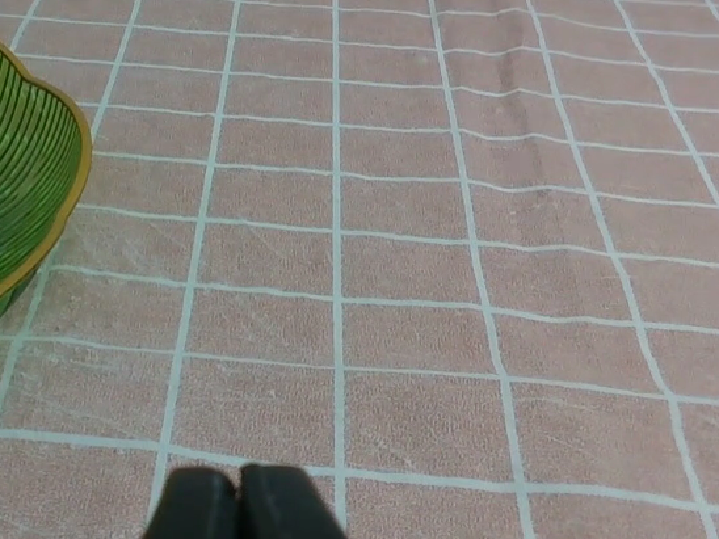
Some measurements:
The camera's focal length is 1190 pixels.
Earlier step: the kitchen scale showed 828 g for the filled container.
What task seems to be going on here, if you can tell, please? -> Unclear; perhaps tabletop object handling
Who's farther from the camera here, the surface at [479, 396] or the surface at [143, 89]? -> surface at [143, 89]
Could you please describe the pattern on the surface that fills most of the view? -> Pale grid lines on dusty pink
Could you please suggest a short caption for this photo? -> Gripper above a checked tablecloth
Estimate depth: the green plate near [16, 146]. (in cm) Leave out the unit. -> 40.5
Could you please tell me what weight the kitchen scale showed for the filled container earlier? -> 828 g
